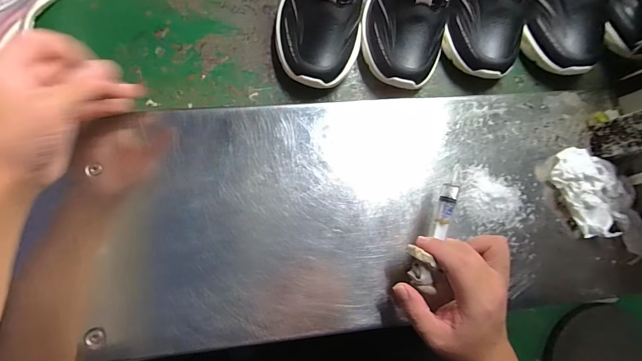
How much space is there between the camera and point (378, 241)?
1.158 ft

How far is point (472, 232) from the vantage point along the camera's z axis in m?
0.36

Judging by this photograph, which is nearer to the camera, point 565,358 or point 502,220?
point 502,220

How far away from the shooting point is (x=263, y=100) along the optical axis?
1.295ft

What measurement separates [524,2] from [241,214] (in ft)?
1.23

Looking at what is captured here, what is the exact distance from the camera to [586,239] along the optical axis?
14.43 inches

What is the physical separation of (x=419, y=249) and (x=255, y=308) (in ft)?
0.54

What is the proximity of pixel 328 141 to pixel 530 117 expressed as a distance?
228 mm

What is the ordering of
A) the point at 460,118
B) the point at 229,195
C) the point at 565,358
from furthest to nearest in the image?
the point at 565,358 > the point at 460,118 > the point at 229,195

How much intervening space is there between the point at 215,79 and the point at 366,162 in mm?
194

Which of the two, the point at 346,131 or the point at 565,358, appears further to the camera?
the point at 565,358

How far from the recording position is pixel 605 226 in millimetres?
355

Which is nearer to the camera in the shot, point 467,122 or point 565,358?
point 467,122

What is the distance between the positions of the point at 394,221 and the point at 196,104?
0.25 meters

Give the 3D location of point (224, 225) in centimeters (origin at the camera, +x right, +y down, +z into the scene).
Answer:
(-9.5, 4.5, 34.2)

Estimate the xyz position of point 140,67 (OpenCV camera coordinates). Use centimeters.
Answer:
(-19.9, -12.5, 38.4)

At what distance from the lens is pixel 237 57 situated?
1.313ft

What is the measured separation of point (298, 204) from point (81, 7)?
32.3 centimetres

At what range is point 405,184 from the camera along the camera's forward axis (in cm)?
36.6

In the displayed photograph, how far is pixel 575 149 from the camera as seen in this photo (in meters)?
0.38

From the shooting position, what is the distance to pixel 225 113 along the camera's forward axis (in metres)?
0.36

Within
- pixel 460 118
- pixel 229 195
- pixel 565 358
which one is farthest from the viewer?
pixel 565 358

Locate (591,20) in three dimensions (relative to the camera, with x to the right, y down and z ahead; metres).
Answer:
(0.303, -0.179, 0.383)
